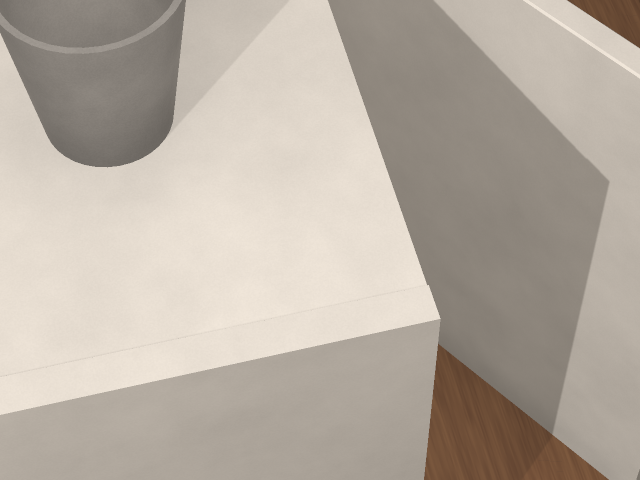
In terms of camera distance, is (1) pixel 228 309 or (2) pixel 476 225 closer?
(1) pixel 228 309

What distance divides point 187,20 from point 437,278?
0.963 ft

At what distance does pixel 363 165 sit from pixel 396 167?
0.780ft

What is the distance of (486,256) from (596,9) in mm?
341

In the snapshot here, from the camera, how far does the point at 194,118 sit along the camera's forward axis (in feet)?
2.419

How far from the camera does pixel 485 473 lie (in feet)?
3.310

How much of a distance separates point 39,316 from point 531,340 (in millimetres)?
370

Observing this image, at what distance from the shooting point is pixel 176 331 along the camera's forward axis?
675mm

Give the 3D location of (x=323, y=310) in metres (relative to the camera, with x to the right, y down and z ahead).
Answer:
(0.001, 0.028, 0.680)

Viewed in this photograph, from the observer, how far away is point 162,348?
26.39 inches

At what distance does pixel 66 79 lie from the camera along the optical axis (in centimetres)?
66.3

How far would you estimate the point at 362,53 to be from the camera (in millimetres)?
910

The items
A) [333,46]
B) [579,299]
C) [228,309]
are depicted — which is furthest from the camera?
[579,299]

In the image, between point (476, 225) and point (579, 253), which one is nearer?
point (579, 253)

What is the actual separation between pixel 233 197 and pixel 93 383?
0.103 metres

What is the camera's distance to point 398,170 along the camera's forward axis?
959 millimetres

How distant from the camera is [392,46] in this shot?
88.4cm

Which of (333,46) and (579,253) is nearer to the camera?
(333,46)

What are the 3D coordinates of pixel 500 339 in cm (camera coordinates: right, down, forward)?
(10.5, 5.8, 99.4)

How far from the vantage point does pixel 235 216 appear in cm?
70.7

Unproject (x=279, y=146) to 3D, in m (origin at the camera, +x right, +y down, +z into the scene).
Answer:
(-0.017, -0.040, 0.729)

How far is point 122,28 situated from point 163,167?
0.064 metres

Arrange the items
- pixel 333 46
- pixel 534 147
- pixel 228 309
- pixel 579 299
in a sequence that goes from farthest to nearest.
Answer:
pixel 579 299 → pixel 534 147 → pixel 333 46 → pixel 228 309
